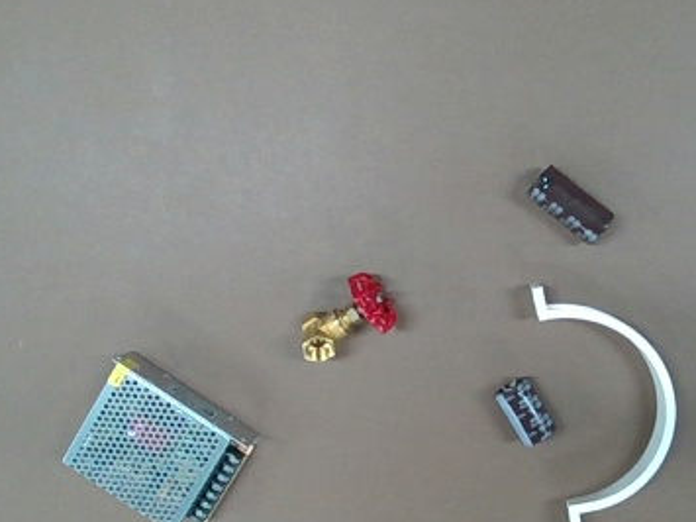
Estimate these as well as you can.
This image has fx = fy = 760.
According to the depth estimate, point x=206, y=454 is 23.7 in from the camera.
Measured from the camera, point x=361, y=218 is 23.8 in away.
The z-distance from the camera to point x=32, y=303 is 25.4 in.
